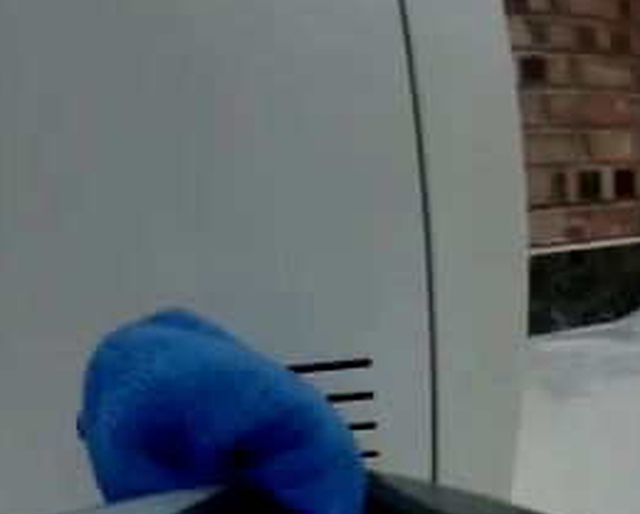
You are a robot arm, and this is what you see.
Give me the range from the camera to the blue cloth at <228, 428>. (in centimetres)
Estimated at 8.3 centimetres.
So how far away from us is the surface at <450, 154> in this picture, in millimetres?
I'd say 101 millimetres.
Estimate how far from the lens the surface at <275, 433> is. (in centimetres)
Maybe 8.4 centimetres.
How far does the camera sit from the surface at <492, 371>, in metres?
Close to 0.107 metres.
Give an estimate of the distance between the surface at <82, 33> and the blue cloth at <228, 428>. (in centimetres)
Straight line: 12.9 centimetres.
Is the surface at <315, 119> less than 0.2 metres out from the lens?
Yes
